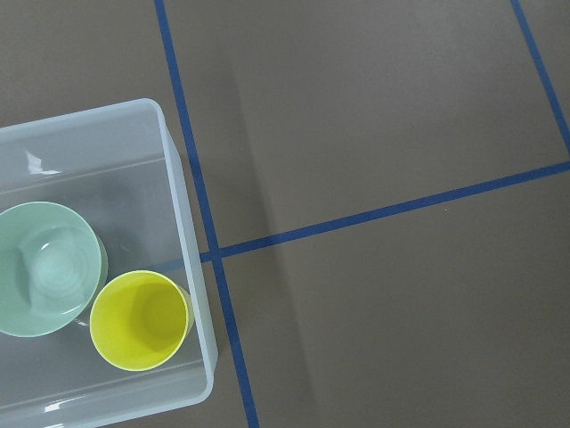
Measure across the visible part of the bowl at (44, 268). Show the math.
Real size ≈ 11.8 cm
Edge pixels: (53, 203), (53, 331)
Size in the image = 331 - 203 = 128 px
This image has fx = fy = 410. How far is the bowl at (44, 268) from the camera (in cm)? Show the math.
Depth = focal length * real size / size in the image = 410 * 11.8 / 128 = 37.8 cm
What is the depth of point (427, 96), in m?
0.45
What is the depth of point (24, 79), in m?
0.45
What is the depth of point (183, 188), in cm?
38.8
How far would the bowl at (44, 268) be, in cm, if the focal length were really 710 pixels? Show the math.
Depth = focal length * real size / size in the image = 710 * 11.8 / 128 = 65.5 cm
